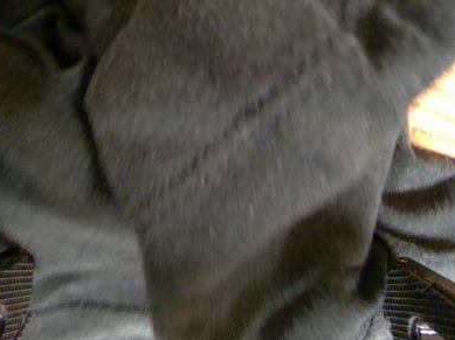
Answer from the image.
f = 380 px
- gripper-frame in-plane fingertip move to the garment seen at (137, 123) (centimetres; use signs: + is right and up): -1.9, 3.1
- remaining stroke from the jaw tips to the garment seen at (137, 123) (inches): 0.8
